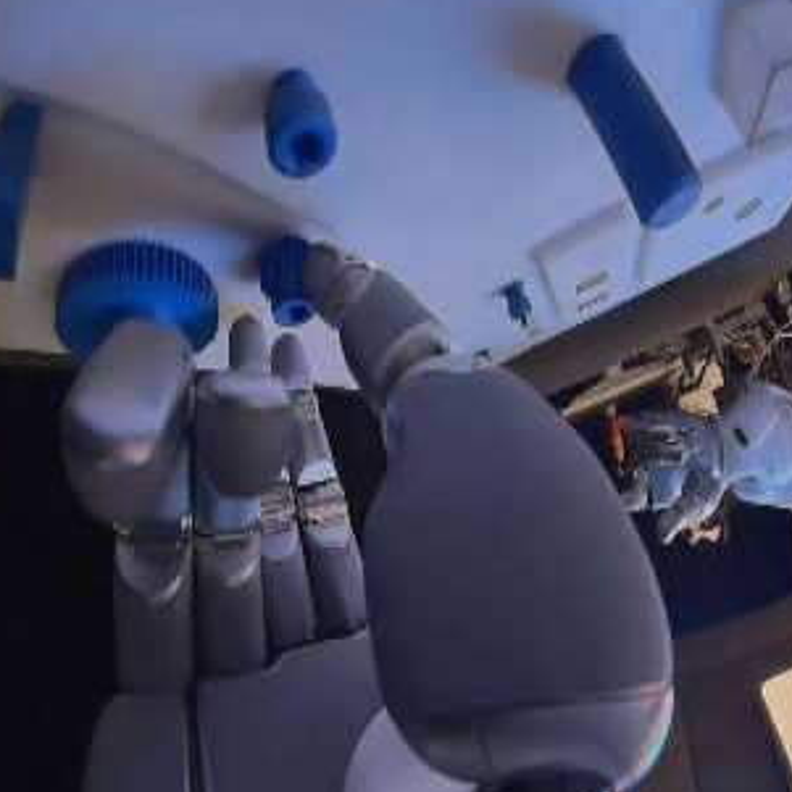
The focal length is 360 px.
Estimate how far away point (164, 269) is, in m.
0.095
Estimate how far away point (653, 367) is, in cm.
125.4
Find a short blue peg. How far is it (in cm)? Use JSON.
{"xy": [301, 119], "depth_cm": 5.0}
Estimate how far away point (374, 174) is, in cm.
8.7
